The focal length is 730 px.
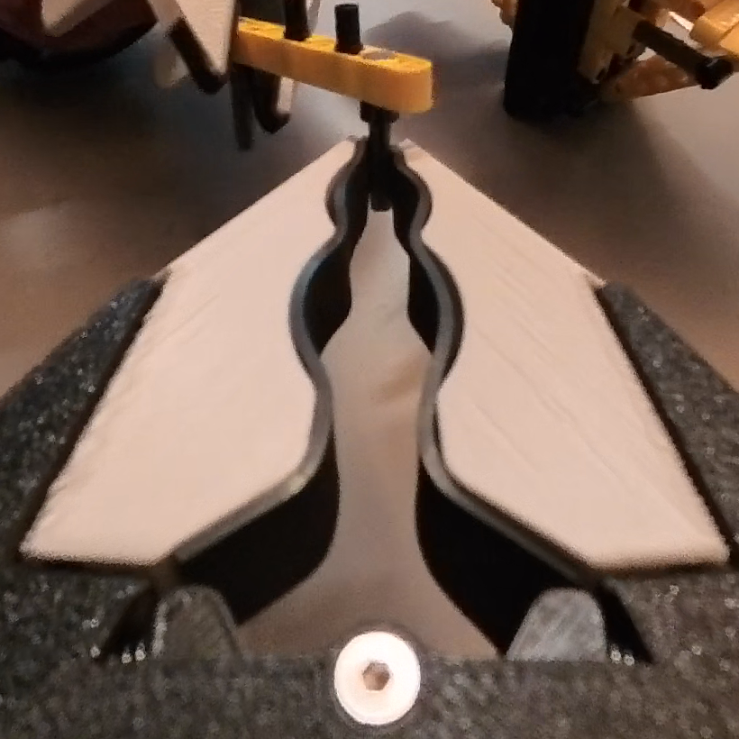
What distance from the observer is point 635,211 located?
23.1 centimetres

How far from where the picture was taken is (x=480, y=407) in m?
0.081

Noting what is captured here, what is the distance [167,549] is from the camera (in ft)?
0.229

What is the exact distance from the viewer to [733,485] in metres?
0.073

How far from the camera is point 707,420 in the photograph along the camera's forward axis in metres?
0.078

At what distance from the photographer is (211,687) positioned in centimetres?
5.8

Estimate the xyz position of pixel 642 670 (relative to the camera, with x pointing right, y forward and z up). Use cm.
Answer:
(2.0, 5.8, -2.1)

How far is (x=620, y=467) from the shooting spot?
7.5 centimetres

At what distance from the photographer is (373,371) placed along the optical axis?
0.675 ft

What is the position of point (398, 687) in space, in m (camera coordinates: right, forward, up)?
(0.002, 0.059, -0.022)

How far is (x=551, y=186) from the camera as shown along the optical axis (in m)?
0.236

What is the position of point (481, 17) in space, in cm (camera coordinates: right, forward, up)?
(4.7, 27.9, 14.8)
